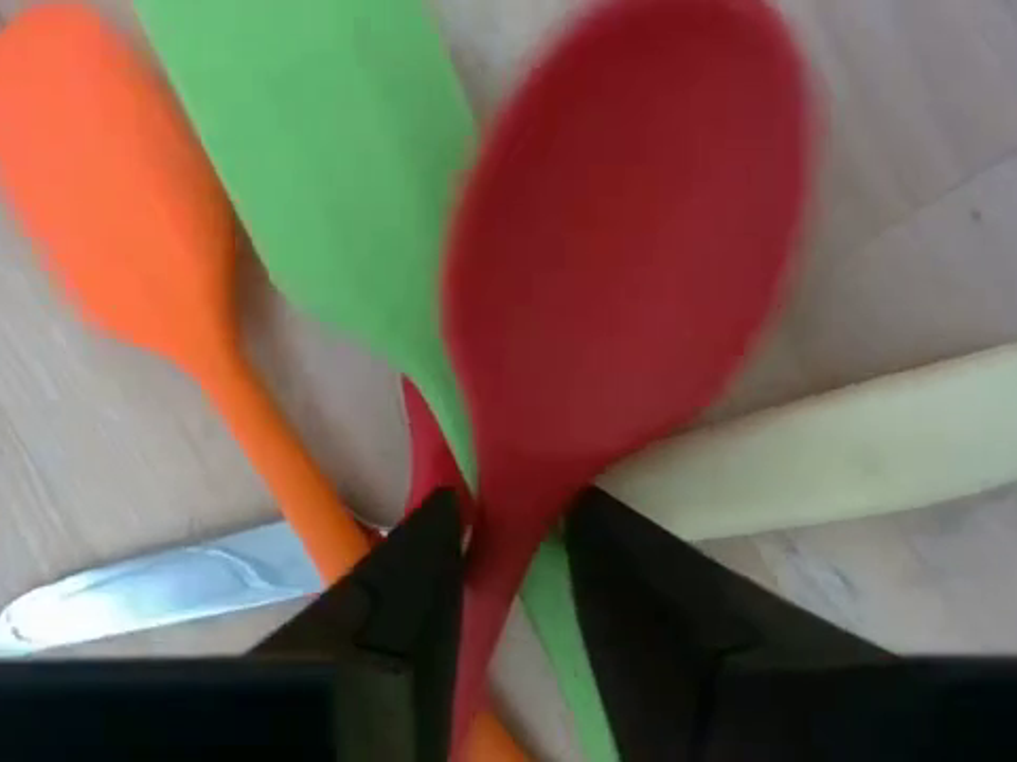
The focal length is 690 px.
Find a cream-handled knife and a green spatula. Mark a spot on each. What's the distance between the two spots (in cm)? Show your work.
Cream-handled knife: pixel (863, 447), depth ≈ 10.4 cm
Green spatula: pixel (323, 149), depth ≈ 9.8 cm
Gap across the image ≈ 9.2 cm
Depth gap = 10.4 - 9.8 = 0.6 cm
Distance = sqrt(gap across the image^2 + depth gap^2) = sqrt(9.2^2 + 0.6^2) = 9.2 cm
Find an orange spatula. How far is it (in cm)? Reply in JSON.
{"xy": [111, 193], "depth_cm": 12.2}
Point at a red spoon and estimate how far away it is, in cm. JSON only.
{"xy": [619, 255], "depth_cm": 9.2}
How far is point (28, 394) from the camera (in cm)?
14.5
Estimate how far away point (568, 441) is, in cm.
9.9
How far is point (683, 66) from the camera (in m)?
0.087
